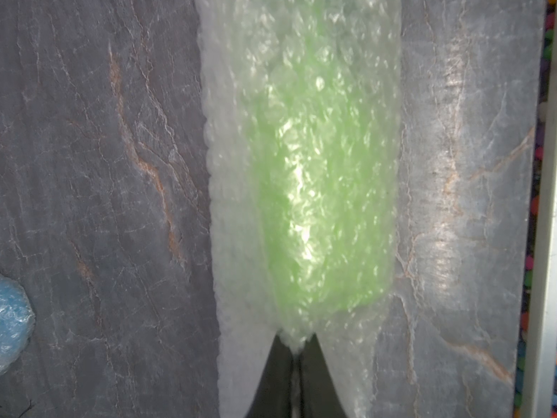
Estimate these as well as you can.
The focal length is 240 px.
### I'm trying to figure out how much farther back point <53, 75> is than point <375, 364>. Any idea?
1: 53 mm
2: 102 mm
1: 53 mm

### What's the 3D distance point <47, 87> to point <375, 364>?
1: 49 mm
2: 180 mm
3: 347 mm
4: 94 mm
3: 347 mm

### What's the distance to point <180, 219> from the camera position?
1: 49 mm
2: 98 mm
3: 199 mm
3: 199 mm

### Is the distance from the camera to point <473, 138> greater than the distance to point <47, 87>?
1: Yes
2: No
2: No

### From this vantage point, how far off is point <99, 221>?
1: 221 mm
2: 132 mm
1: 221 mm

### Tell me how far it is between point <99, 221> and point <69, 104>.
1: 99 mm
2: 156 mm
1: 99 mm

